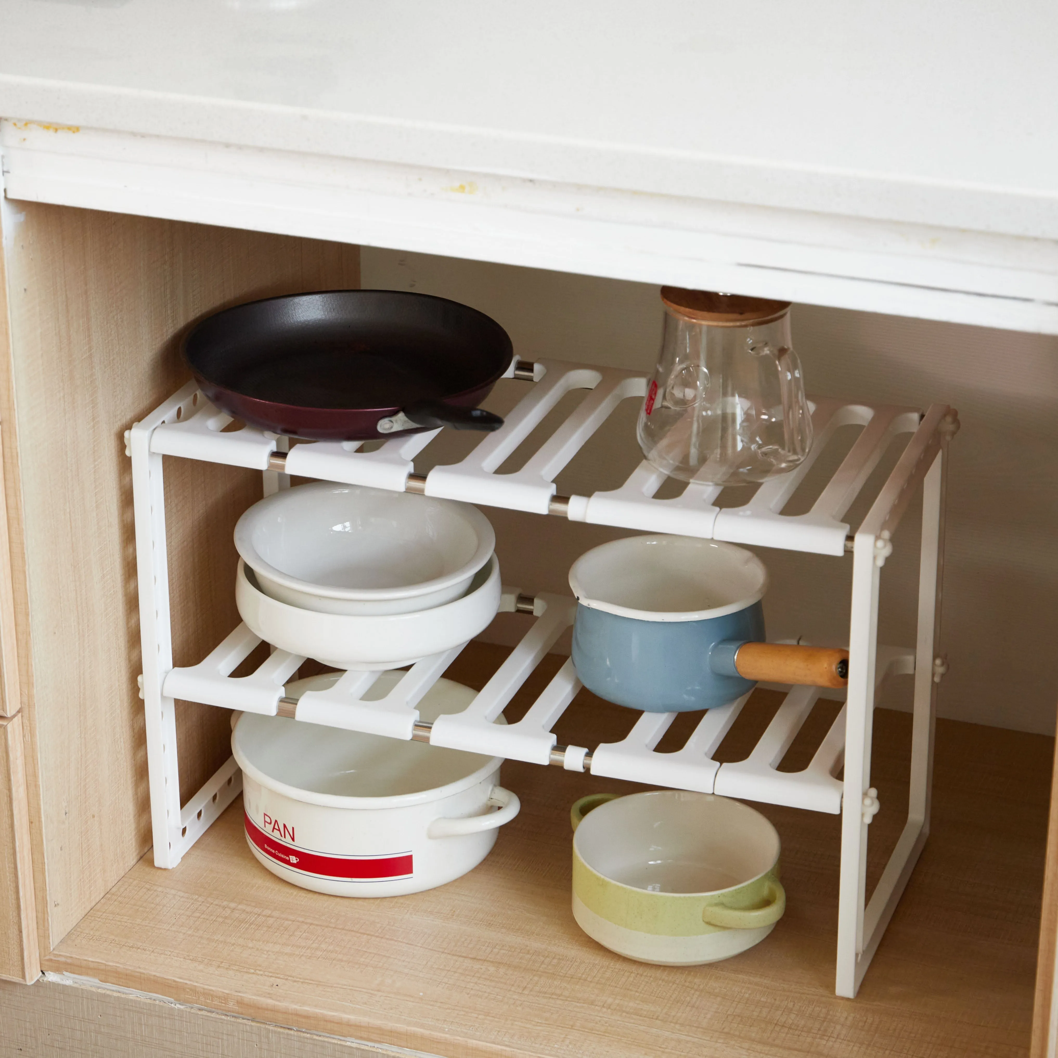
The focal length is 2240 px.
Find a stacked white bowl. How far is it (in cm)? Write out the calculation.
Pixel: (364, 574)
Opposite edges: (239, 566), (497, 581)
Size in pixels = sqrt((497 - 239)^2 + (581 - 566)^2) = 258 px
Physical size ≈ 21.0 cm
Depth = focal length * physical size / size in pixels = 2240 * 21.0 / 258 = 182.3 cm
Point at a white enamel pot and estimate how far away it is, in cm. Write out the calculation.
Pixel: (367, 800)
Opposite edges: (242, 785), (513, 817)
Size in pixels = sqrt((513 - 242)^2 + (817 - 785)^2) = 273 px
Physical size ≈ 22.4 cm
Depth = focal length * physical size / size in pixels = 2240 * 22.4 / 273 = 183.8 cm
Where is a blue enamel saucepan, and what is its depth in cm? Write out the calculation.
Pixel: (681, 625)
Opposite edges: (573, 594), (846, 670)
Size in pixels = sqrt((846 - 573)^2 + (670 - 594)^2) = 283 px
Physical size ≈ 22.1 cm
Depth = focal length * physical size / size in pixels = 2240 * 22.1 / 283 = 174.9 cm
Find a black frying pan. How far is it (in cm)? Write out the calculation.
Pixel: (351, 363)
Opposite edges: (186, 360), (507, 366)
Size in pixels = sqrt((507 - 186)^2 + (366 - 360)^2) = 321 px
Physical size ≈ 26.1 cm
Depth = focal length * physical size / size in pixels = 2240 * 26.1 / 321 = 182.1 cm
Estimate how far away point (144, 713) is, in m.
1.836
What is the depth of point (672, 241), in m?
1.446
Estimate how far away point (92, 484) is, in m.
1.722
